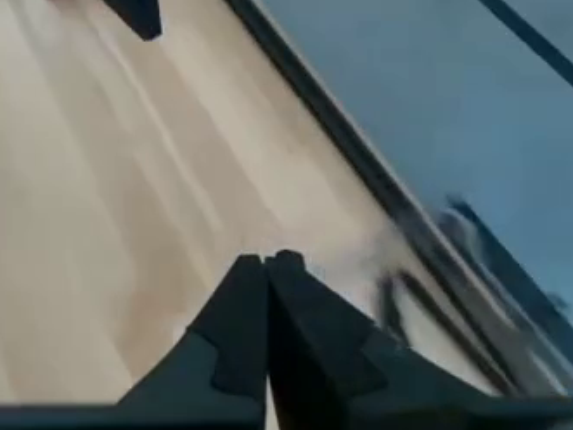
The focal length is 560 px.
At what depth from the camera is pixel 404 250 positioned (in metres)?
0.572

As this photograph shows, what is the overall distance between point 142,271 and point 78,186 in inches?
4.48

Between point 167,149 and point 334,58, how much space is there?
1358 millimetres

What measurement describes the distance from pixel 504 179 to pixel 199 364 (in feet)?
5.816

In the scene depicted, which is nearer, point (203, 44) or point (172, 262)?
point (172, 262)

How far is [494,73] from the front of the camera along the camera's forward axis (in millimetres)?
1885

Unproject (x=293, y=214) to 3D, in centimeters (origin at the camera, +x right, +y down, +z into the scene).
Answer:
(0.5, -0.1, 57.0)

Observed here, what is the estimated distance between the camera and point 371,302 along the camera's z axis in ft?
1.785

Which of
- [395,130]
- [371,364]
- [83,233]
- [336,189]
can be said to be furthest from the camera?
[395,130]

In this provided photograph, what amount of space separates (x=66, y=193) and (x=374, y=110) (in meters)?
1.350

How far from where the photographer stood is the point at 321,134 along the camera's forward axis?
61.5cm

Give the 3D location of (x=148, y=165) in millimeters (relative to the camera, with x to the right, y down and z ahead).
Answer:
(-144, -51, 568)

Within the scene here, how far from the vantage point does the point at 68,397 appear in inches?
18.31

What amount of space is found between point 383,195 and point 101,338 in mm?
311

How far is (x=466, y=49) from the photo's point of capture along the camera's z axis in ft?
6.292

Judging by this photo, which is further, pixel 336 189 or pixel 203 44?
pixel 203 44

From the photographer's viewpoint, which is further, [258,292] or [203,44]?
[203,44]

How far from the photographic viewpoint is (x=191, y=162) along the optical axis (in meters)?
0.578

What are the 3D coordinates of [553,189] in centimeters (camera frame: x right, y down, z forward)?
(76.5, -7.6, 172.1)

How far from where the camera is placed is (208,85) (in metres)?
0.621

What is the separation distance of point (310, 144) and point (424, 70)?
1.372 meters

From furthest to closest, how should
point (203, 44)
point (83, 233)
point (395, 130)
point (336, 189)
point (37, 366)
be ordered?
1. point (395, 130)
2. point (203, 44)
3. point (336, 189)
4. point (83, 233)
5. point (37, 366)

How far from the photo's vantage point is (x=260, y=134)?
60.4 centimetres
